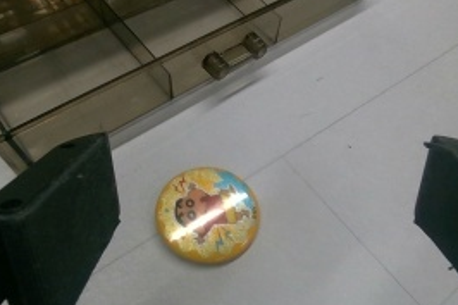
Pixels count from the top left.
Question: How far should the jaws open to grab the round cartoon badge @ x=209, y=212?
A. 6.7 cm B. 17.0 cm C. 4.2 cm D. 10.7 cm
Answer: C

Question: Guess how far the smoked translucent plastic drawer box @ x=71, y=56 is from the lens.
A. 5.4 cm B. 10.4 cm C. 20.0 cm D. 38.4 cm
Answer: C

